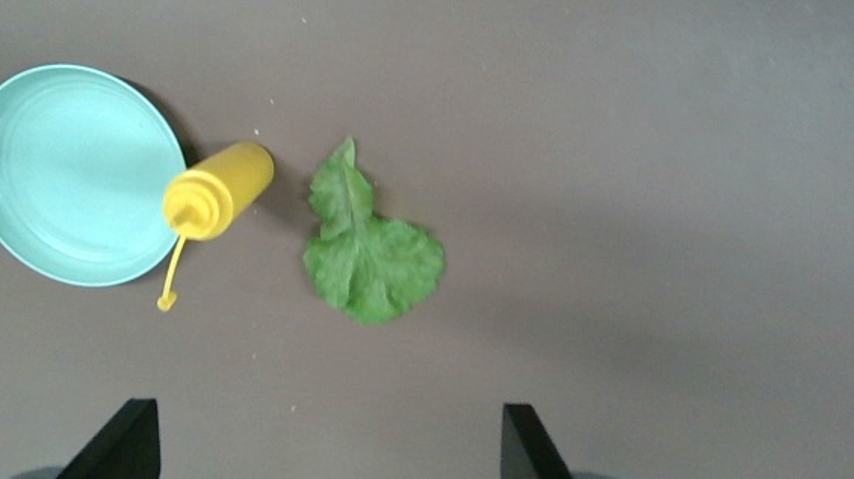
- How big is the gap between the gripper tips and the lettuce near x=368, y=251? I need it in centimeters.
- 36.3 cm
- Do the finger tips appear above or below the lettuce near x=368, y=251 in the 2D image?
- below
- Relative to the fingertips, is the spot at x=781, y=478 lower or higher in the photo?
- lower
